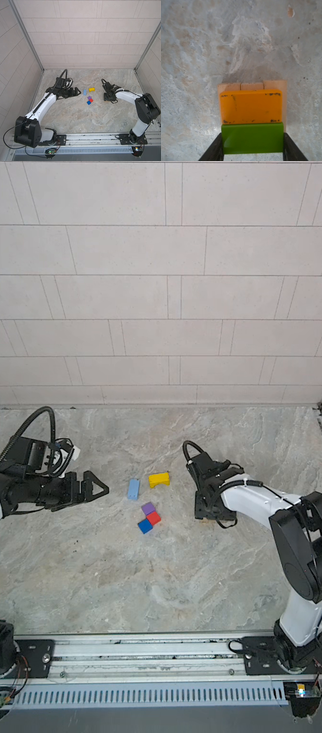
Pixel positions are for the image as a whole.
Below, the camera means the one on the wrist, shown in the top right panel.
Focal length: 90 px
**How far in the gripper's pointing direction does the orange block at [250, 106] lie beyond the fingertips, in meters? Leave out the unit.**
0.005

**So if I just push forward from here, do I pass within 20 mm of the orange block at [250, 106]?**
No

